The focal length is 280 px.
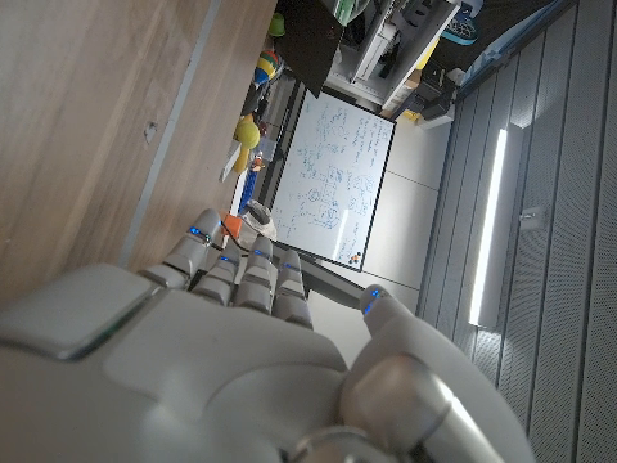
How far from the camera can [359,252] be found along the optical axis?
2.18 metres

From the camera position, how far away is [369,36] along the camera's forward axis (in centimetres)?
212.8

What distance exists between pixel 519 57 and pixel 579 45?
0.53m

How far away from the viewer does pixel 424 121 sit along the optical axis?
2.59 metres

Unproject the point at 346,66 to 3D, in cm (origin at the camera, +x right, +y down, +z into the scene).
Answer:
(31.7, -128.0, 242.4)

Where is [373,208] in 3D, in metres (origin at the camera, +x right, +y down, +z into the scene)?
(0.509, -0.161, 2.241)

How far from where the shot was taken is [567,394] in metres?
1.23

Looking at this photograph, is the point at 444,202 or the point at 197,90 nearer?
the point at 197,90

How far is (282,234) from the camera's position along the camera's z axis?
2.08 meters

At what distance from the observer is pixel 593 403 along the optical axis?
3.704 ft

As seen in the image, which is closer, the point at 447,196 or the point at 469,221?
the point at 469,221

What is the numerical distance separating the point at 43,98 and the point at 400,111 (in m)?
2.69

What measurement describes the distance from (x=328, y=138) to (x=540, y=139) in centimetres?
136.7

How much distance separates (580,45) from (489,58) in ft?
2.62

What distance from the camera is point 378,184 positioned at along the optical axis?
7.473 ft

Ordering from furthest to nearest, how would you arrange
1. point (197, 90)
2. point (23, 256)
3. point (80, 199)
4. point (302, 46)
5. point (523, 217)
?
point (523, 217)
point (302, 46)
point (197, 90)
point (80, 199)
point (23, 256)

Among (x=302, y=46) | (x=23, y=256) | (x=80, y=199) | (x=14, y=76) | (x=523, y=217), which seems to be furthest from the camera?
(x=523, y=217)

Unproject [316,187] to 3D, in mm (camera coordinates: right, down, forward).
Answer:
(63, -310, 2173)

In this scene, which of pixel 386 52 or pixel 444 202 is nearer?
pixel 386 52

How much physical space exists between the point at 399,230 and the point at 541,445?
1.59m

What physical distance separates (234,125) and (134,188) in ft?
1.07

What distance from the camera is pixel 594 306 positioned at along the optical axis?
122.7cm

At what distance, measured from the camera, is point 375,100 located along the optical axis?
2.47 meters
